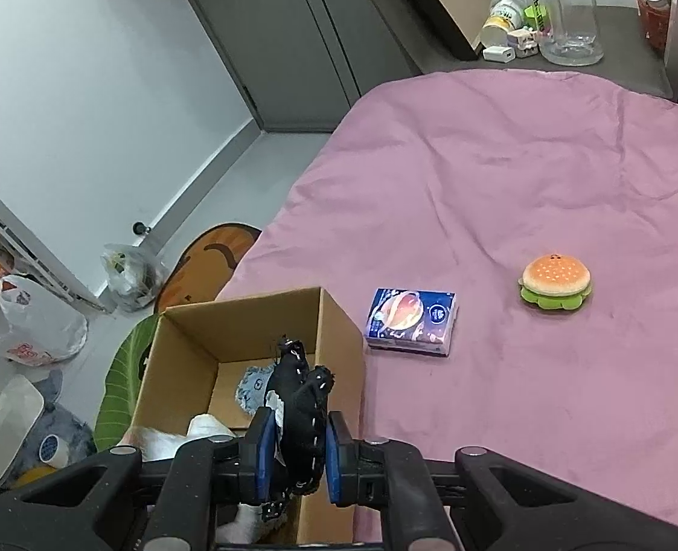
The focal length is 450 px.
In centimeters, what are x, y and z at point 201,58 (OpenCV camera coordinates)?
(-47.3, -78.8, 143.4)

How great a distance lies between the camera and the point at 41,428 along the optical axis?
1.06 metres

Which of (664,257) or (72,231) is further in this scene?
(72,231)

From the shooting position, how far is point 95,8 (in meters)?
1.04

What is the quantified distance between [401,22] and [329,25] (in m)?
0.62

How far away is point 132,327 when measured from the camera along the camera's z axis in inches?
48.47

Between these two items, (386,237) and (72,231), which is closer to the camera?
(386,237)

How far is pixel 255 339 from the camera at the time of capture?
389 mm

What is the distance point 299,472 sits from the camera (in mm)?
121

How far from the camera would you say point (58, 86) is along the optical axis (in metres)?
1.02

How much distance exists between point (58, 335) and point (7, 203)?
43.4 cm

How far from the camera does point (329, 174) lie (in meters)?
0.56

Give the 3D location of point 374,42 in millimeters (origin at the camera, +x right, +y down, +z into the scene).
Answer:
(114, -686, 1200)

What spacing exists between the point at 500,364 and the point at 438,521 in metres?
0.30

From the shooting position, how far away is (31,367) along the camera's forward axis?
1.28 m

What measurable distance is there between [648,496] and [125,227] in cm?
145.7

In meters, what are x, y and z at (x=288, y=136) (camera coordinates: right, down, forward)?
(-0.186, -0.534, 1.659)

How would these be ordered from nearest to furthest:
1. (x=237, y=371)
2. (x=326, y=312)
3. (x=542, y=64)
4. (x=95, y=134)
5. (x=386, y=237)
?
1. (x=326, y=312)
2. (x=237, y=371)
3. (x=386, y=237)
4. (x=542, y=64)
5. (x=95, y=134)

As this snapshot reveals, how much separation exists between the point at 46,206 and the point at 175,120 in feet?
1.77

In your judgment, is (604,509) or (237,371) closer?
(604,509)

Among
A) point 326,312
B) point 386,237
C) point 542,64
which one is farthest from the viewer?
point 542,64

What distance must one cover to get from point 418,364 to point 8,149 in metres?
1.19

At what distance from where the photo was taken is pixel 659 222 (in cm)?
35.9
